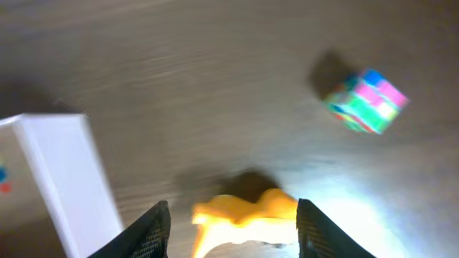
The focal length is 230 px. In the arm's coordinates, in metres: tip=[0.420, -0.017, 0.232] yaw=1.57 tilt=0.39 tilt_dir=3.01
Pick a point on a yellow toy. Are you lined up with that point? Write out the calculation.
Yellow toy: at (233, 221)
Where the gripper would land: (219, 144)
Offset right in the picture ≈ 0.017 m
Offset up in the picture ≈ -0.085 m
Picture right, in the arm's axes = (cos(yaw), sin(yaw)) = (cos(1.57), sin(1.57)) = (0.001, 1.000)
Picture up, in the arm's axes = (-sin(yaw), cos(yaw)) = (-1.000, 0.001)
Move = offset right · picture right + offset up · picture up = 0.017 · (0.001, 1.000) + (-0.085) · (-1.000, 0.001) = (0.085, 0.017) m
Target = tip + move = (0.420, -0.017) + (0.085, 0.017) = (0.505, 0.000) m
Distance to move = √(0.085² + 0.017²) = 0.087 m
Lined up (within 0.02 m)? 0.087 ≥ 0.02, so no
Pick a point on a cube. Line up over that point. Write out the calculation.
Cube: at (366, 102)
Where the gripper would land: (219, 144)
Offset right in the picture ≈ 0.179 m
Offset up in the picture ≈ 0.058 m
Picture right, in the arm's axes = (cos(yaw), sin(yaw)) = (cos(1.57), sin(1.57)) = (0.001, 1.000)
Picture up, in the arm's axes = (-sin(yaw), cos(yaw)) = (-1.000, 0.001)
Move = offset right · picture right + offset up · picture up = 0.179 · (0.001, 1.000) + 0.058 · (-1.000, 0.001) = (-0.058, 0.179) m
Target = tip + move = (0.420, -0.017) + (-0.058, 0.179) = (0.362, 0.162) m
Distance to move = √((-0.058)² + 0.179²) = 0.188 m
Lined up before the move (within 0.02 m)? 0.188 ≥ 0.02, so no
